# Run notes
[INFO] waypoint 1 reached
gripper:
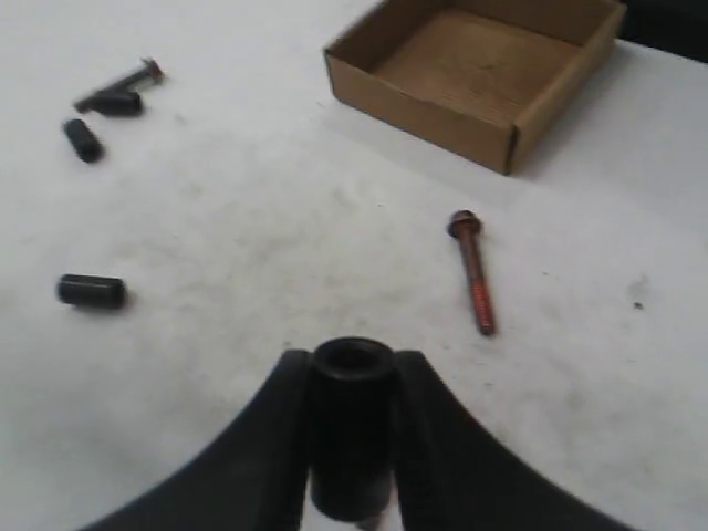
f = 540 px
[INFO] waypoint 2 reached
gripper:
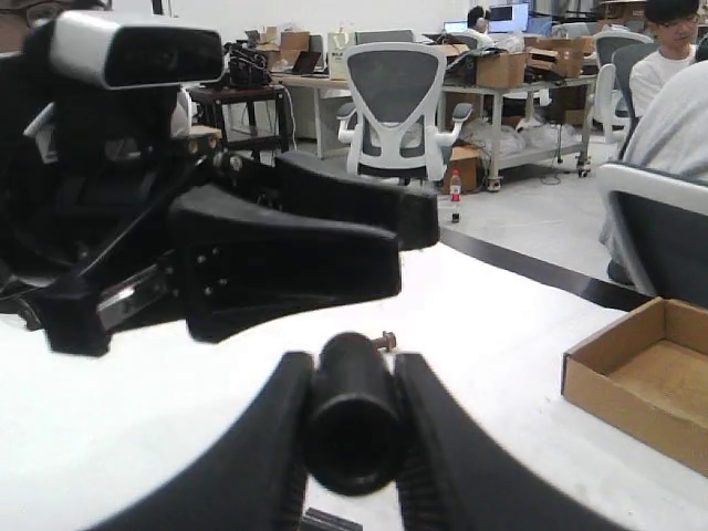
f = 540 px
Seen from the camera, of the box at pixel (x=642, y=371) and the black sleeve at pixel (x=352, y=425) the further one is the box.
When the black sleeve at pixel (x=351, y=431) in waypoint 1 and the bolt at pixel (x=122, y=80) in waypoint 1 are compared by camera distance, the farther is the bolt.
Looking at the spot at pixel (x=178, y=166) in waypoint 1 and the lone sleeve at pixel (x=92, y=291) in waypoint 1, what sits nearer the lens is the lone sleeve at pixel (x=92, y=291) in waypoint 1.
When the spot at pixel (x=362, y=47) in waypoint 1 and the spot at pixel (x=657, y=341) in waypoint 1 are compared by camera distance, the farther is the spot at pixel (x=362, y=47) in waypoint 1.
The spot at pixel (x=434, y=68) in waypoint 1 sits 16.6 inches from the camera.
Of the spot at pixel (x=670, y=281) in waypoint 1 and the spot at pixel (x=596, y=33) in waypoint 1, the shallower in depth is the spot at pixel (x=670, y=281) in waypoint 1.
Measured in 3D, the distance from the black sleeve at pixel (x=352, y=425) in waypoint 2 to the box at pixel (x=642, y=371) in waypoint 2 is 17.9 inches.
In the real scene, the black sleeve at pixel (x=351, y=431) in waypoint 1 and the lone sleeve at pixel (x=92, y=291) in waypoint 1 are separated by 10.2 inches, point to point.
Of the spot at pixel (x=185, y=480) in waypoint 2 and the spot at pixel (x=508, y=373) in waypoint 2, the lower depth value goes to the spot at pixel (x=185, y=480) in waypoint 2.
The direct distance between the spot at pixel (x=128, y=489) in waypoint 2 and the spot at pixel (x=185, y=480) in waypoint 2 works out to 14.1 inches.
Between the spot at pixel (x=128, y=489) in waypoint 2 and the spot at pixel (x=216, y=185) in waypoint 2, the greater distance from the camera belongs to the spot at pixel (x=128, y=489) in waypoint 2.
